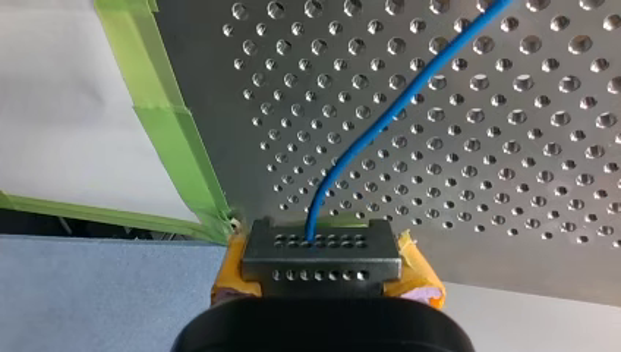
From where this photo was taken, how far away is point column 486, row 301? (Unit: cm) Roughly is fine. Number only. 37
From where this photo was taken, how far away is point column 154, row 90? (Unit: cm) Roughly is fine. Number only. 29
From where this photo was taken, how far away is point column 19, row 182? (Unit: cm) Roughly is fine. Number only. 45
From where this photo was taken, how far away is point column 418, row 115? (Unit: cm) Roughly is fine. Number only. 25
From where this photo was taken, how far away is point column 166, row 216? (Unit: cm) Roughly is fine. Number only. 42
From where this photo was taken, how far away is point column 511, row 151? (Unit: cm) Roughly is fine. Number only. 25
